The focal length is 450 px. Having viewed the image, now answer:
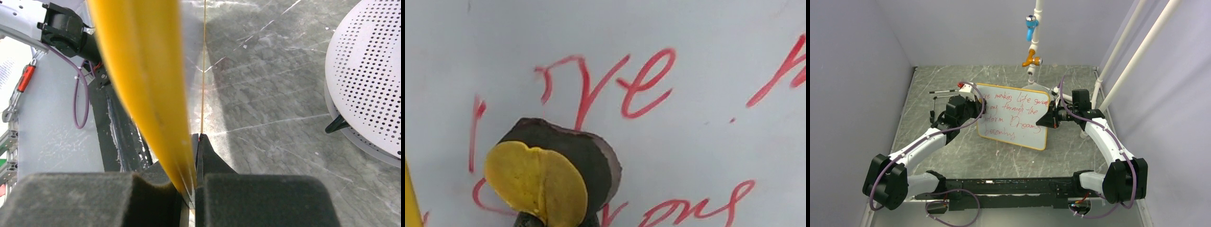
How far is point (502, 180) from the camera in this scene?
121mm

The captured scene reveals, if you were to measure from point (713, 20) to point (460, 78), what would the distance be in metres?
0.07

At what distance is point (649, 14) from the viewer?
0.420ft

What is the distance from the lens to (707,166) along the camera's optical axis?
152mm

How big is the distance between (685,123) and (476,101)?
6.5 cm

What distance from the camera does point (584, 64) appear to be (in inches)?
5.20

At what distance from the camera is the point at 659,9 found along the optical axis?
0.419 ft

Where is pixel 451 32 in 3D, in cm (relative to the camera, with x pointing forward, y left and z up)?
(12.6, 4.3, 2.2)

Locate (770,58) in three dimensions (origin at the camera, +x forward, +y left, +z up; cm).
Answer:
(13.6, -4.8, 1.6)

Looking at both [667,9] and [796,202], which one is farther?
[796,202]

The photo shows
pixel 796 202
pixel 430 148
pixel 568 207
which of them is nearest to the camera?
pixel 568 207

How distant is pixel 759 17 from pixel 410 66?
3.89 inches

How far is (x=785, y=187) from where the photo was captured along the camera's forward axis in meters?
0.16

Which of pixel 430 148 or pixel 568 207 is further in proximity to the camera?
pixel 430 148

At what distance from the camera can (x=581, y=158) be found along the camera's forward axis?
0.12 metres

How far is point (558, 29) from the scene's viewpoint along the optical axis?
128 mm

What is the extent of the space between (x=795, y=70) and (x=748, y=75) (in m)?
0.01

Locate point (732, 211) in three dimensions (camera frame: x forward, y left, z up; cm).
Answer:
(16.2, -4.6, -3.6)

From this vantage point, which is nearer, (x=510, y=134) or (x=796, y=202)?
(x=510, y=134)

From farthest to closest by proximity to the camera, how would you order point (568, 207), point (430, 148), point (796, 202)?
point (796, 202) > point (430, 148) > point (568, 207)

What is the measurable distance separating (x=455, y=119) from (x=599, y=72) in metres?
0.04

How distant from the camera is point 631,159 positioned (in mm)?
148

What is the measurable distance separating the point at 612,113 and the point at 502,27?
0.04m
